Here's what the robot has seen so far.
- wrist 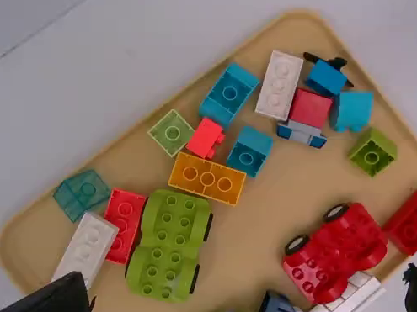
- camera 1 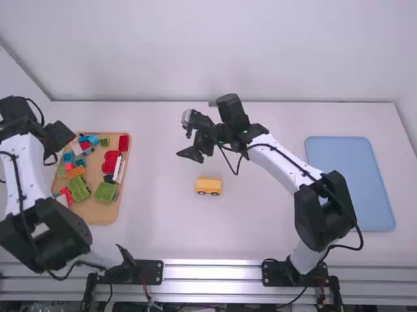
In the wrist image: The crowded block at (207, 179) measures 3.3 centimetres across.
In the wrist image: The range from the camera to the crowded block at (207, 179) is 29.9 centimetres.
